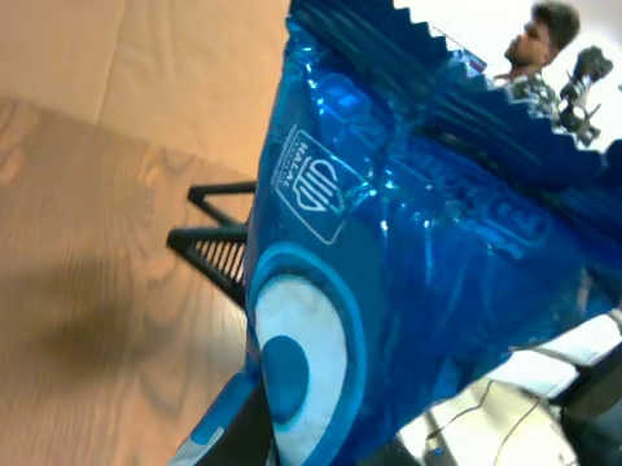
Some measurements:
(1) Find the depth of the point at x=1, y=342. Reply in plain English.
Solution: The camera depth at the point at x=1, y=342 is 0.358 m.
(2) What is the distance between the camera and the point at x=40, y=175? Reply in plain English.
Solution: The camera sees the point at x=40, y=175 at a depth of 0.566 m.
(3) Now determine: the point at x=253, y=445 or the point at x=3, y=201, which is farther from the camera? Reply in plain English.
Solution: Of the point at x=253, y=445 and the point at x=3, y=201, the more remote from the camera is the point at x=3, y=201.
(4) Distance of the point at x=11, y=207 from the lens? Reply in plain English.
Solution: The camera is separated from the point at x=11, y=207 by 0.491 m.
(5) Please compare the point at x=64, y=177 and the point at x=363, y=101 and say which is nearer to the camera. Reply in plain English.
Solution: Comparing the point at x=64, y=177 and the point at x=363, y=101, the smaller distance from the camera belongs to the point at x=363, y=101.
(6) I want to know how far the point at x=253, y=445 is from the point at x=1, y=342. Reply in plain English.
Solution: The distance separating the point at x=253, y=445 and the point at x=1, y=342 is roughly 0.403 m.
